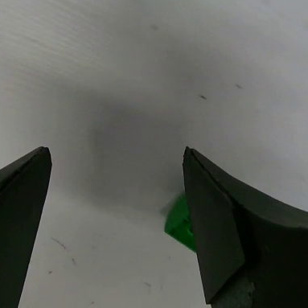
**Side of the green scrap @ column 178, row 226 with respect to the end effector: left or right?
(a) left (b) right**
b

